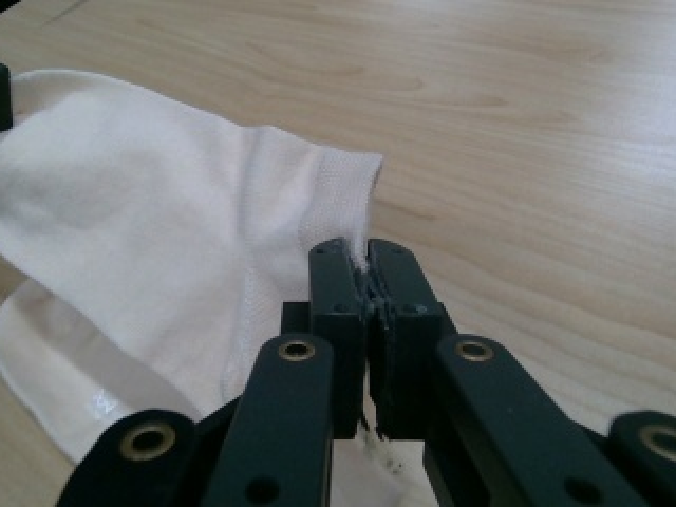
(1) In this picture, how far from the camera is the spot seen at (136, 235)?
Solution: About 5.5 in.
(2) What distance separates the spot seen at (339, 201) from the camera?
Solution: 4.7 in, roughly.
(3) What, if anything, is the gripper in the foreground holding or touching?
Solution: It is pinching the edge of a white piece of fabric.
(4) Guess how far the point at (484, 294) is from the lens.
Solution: The point at (484, 294) sits about 7.7 in away.
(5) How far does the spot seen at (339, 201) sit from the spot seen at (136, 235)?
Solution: Looks like 2.6 in.
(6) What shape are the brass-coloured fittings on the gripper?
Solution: They are round rings with a hole in the middle.
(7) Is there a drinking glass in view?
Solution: No, there isn't.
